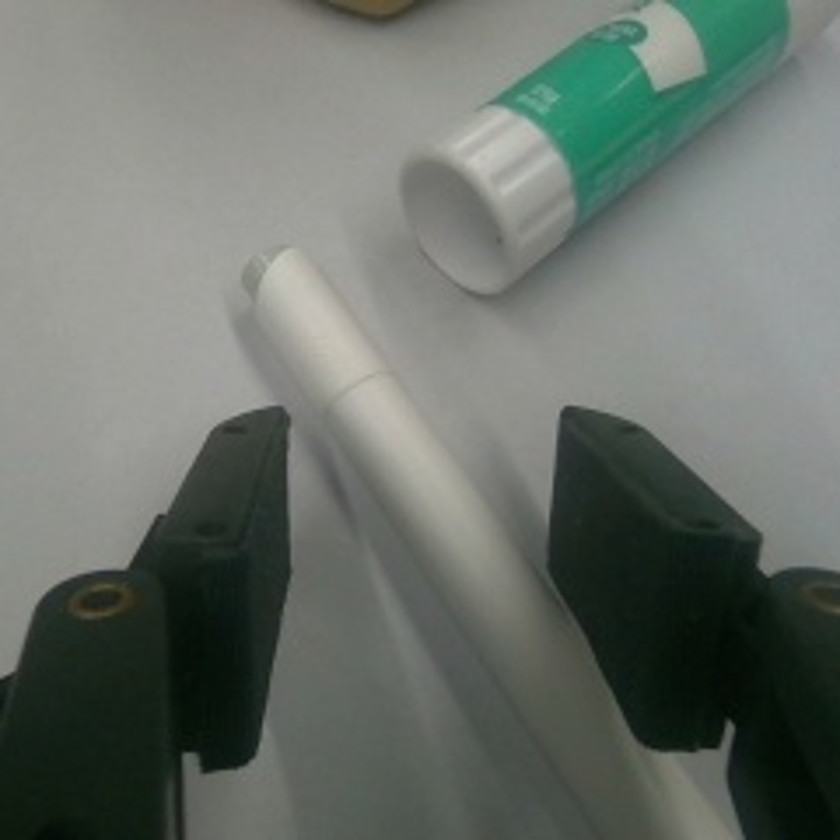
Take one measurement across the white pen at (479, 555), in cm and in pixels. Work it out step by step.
Actual span ≈ 1.2 cm
Opposite edges: (436, 587), (506, 536)
Span in the image = √((506 − 436)² + (587 − 536)²) = 87 px
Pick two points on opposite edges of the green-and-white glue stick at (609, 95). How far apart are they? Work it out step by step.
Actual span ≈ 2.2 cm
Opposite edges: (570, 48), (659, 156)
Span in the image = √((659 − 570)² + (156 − 48)²) = 140 px
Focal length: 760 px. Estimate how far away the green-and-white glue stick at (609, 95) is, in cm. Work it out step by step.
Depth = focal length × actual span / span in the image = 760 × 2.2 / 140 = 11.9 cm
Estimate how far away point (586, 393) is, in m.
0.12
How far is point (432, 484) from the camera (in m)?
0.11
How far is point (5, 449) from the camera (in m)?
0.12
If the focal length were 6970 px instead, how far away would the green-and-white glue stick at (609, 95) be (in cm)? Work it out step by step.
Depth = focal length × actual span / span in the image = 6970 × 2.2 / 140 = 109.5 cm
